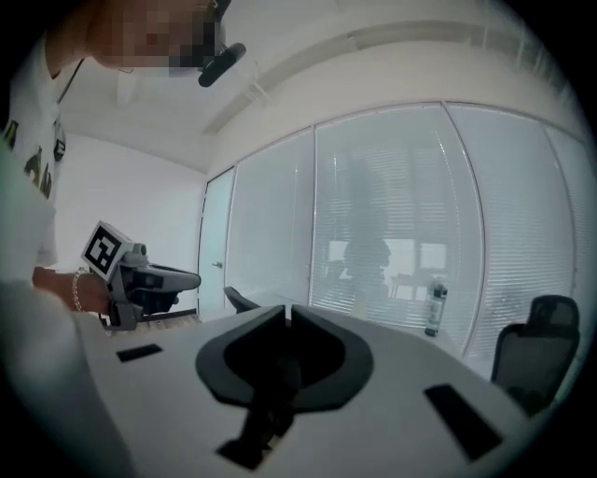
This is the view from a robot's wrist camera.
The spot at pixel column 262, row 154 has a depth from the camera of 142.2cm.
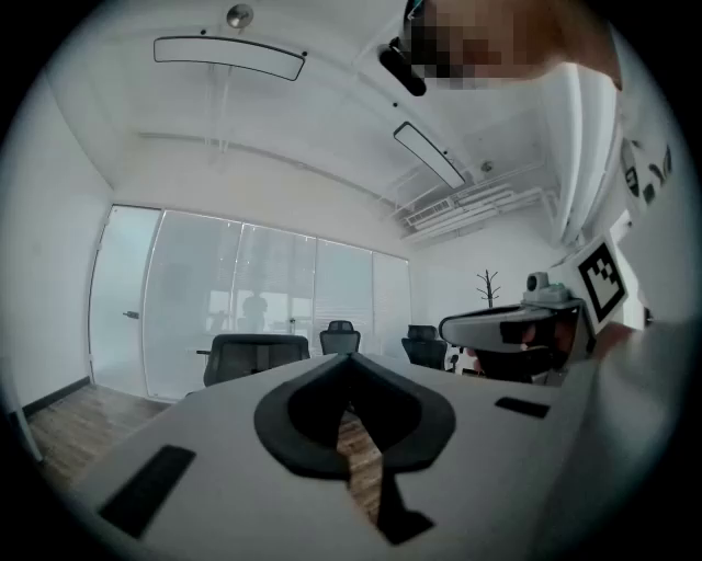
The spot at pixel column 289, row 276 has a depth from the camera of 217.5cm.
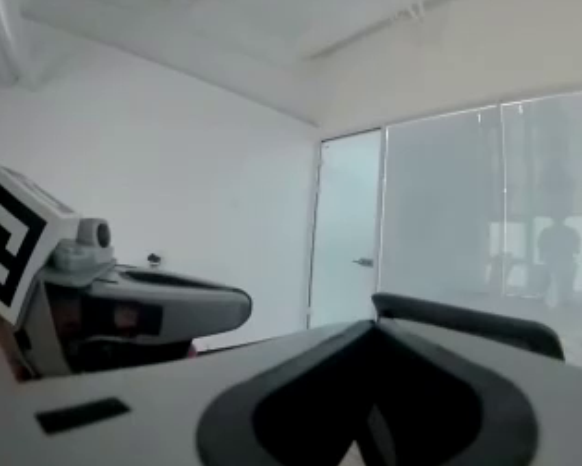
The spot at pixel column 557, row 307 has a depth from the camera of 124.1cm.
